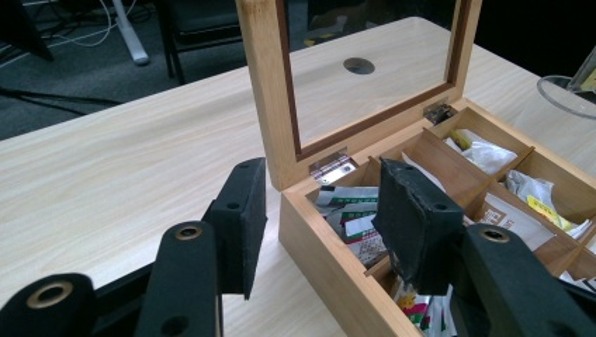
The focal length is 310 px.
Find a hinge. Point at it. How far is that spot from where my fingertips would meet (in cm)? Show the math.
Where the fingertips would meet: at (324, 188), depth ~ 11.4 cm
Hinge: at (336, 166), depth ~ 24.0 cm
Forward = object depth - fingertip depth = 24.0 - 11.4 = 12.6 cm
Right of the fingertips ~ 2.1 cm
Down from the fingertips ~ -0.9 cm
Total distance = sqrt(forward**2 + right**2 + down**2) = sqrt(12.6**2 + 2.1**2 + (-0.9)**2) = 12.8 cm
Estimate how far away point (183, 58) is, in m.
1.547
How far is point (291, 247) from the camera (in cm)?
25.6
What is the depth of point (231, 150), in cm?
34.2
